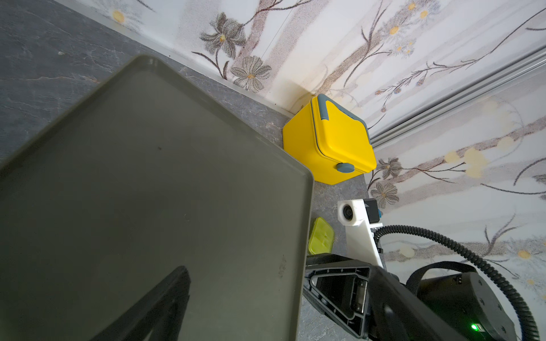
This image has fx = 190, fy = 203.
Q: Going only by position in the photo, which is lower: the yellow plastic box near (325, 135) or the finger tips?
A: The finger tips
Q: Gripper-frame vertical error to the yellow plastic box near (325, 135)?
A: 0.04 meters down
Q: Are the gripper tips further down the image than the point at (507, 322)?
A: No
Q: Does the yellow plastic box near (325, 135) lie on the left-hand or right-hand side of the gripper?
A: Right
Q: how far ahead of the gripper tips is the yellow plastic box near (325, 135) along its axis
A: Approx. 0.34 meters
